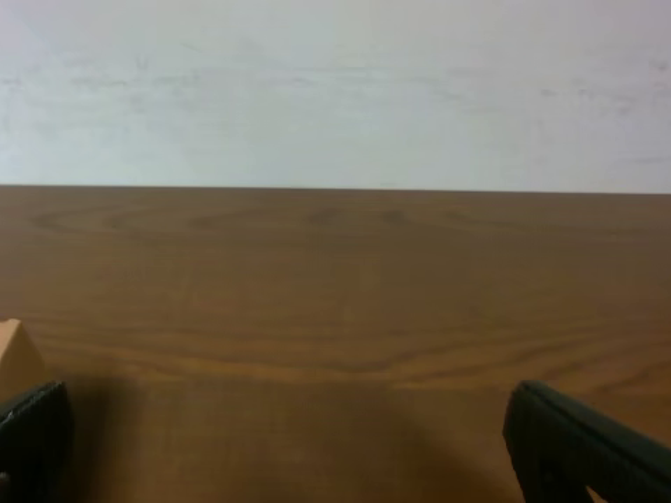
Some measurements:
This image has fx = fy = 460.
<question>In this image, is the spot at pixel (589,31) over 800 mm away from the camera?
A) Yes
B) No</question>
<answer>B)</answer>
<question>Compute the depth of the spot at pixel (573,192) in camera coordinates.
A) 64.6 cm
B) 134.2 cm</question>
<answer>A)</answer>
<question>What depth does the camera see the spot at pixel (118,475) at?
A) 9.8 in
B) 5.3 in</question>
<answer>A)</answer>
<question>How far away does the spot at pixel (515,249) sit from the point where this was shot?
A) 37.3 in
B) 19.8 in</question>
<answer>B)</answer>
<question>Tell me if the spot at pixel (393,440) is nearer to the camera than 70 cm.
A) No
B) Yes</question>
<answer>B)</answer>
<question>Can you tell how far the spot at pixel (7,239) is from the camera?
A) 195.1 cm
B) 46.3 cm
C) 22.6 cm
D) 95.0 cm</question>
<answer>B)</answer>
